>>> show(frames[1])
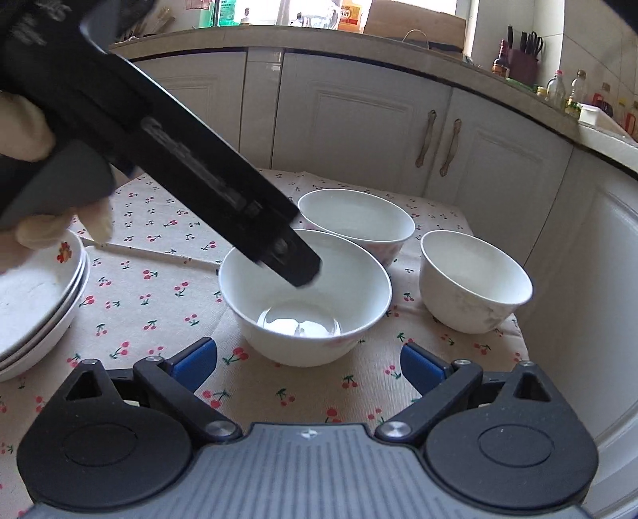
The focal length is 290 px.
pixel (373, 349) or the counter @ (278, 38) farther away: The counter @ (278, 38).
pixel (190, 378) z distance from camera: 9.6 centimeters.
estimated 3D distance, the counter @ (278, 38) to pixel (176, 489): 68.6 centimeters.
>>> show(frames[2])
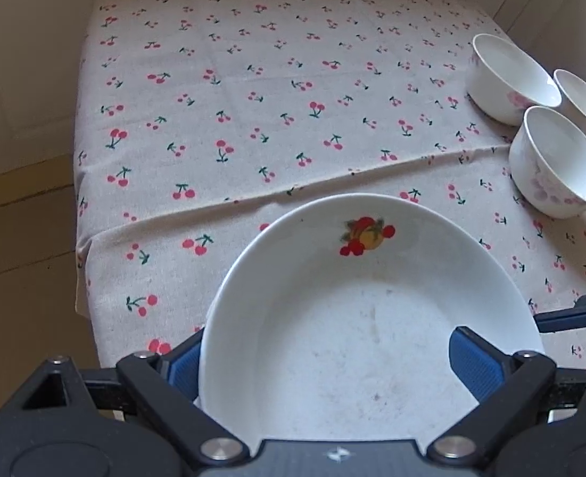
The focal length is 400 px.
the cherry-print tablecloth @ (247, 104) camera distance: 28.3 centimeters.
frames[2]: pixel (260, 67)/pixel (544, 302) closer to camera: Pixel (544, 302).
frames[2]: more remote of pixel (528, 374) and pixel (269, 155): Pixel (269, 155).
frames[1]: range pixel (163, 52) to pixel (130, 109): 73.0 centimeters.
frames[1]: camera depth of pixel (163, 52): 50.7 centimeters.
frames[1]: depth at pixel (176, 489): 3.8 centimeters.
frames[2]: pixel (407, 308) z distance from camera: 16.8 centimeters.
